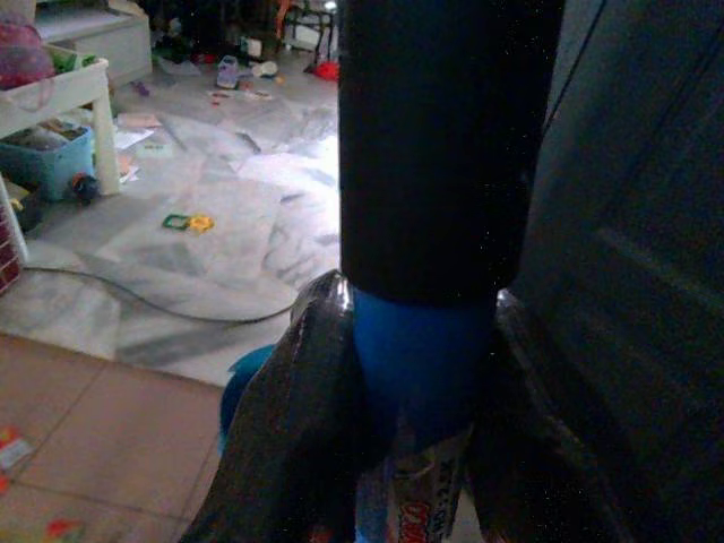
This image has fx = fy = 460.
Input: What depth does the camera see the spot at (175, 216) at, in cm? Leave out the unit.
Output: 135.3
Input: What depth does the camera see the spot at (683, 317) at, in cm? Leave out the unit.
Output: 49.1
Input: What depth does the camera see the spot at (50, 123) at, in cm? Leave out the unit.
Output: 129.9
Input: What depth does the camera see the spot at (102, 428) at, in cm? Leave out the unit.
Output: 82.8
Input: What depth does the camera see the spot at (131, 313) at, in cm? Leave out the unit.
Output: 103.7
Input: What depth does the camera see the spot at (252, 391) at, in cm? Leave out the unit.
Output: 7.1
